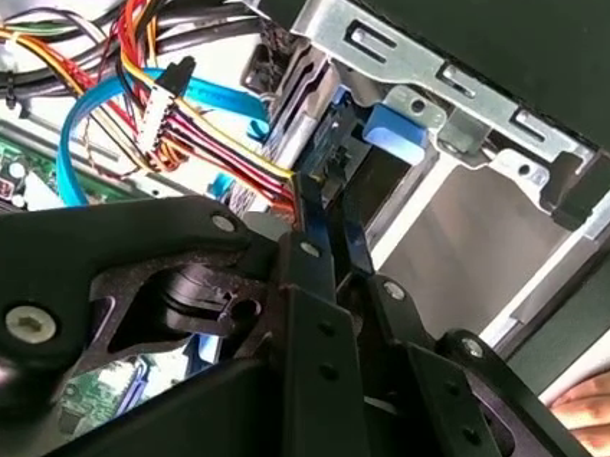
Q: Any idea how far pixel (259, 359) is from the rail at pixel (392, 128)? Round it. Tell me briefly.
A: Estimated: 8 cm.
Q: Tell me if the rail at pixel (392, 128) is beyond 36 cm from the camera. Reply YES or NO.
A: NO
Q: From the camera, how far is pixel (79, 61)? Round it. Tell me briefly.
A: 25 cm, roughly.
Q: By how much does the camera's distance to pixel (404, 112) exceed its distance to pixel (268, 367)? Round it. Tell me briefly.
A: My estimate is 6 cm.
Q: Who's closer to the camera, pixel (478, 341) or pixel (538, 308)? Tell me briefly.
A: Pixel (478, 341) is closer to the camera.
Q: Camera distance of pixel (259, 359)? Round it. Tell me briefly.
A: Depth: 9 cm.
